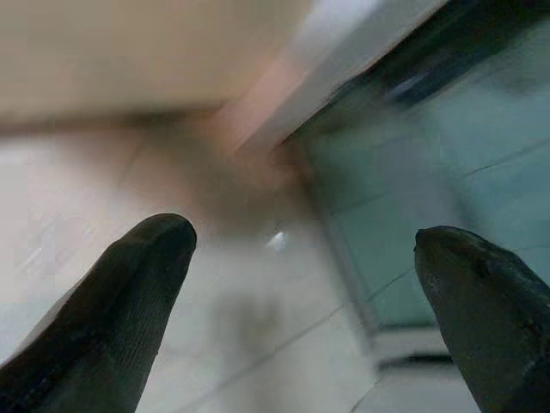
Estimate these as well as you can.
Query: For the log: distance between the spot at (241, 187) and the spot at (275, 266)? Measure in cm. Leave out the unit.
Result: 21.1
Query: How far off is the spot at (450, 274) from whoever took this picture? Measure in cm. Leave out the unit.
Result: 8.4
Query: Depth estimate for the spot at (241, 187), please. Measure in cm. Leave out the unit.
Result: 86.1
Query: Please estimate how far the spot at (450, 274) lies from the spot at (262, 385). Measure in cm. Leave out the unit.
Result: 80.9
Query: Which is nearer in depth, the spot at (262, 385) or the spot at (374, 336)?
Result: spot at (262, 385)
